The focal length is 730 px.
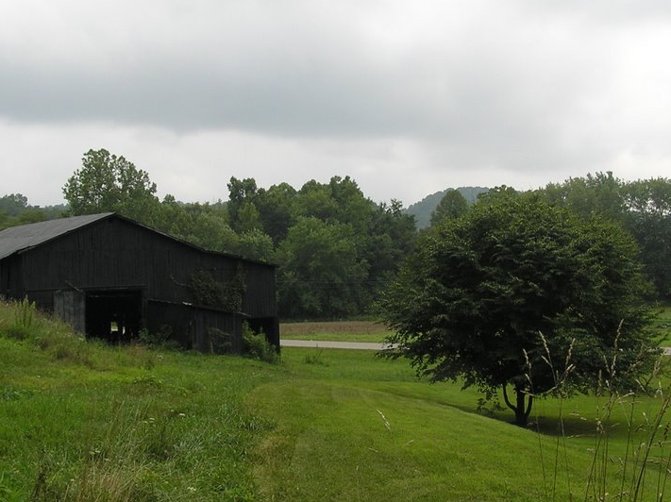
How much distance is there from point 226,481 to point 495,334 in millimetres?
14322

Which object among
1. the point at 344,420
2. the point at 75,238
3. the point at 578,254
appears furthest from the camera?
the point at 75,238

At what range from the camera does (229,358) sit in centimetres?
3173

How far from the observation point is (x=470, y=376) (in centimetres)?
2160

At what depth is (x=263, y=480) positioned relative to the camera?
8.50m

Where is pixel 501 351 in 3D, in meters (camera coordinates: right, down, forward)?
(4.64, 2.80, 20.45)

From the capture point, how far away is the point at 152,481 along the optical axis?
686cm

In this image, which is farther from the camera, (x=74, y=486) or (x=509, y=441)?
(x=509, y=441)

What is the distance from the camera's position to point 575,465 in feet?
34.5

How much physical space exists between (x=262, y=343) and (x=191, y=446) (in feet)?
81.9

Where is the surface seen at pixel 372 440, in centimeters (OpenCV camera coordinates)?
(55, 280, 1092)

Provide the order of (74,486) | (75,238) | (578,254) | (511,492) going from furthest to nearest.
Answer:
1. (75,238)
2. (578,254)
3. (511,492)
4. (74,486)

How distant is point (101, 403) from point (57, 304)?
20.6 meters

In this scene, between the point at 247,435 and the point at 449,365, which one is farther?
the point at 449,365

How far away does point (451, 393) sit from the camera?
94.9 ft

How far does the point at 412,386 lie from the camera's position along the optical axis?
2890cm

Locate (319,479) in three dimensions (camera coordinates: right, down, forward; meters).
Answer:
(-0.19, 2.73, 8.80)

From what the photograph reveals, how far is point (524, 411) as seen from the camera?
21.6 m

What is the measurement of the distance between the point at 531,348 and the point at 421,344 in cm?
371

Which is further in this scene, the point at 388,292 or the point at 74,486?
the point at 388,292

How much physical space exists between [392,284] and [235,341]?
12.8 meters

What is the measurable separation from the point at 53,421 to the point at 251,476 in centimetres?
322

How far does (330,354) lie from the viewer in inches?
1799
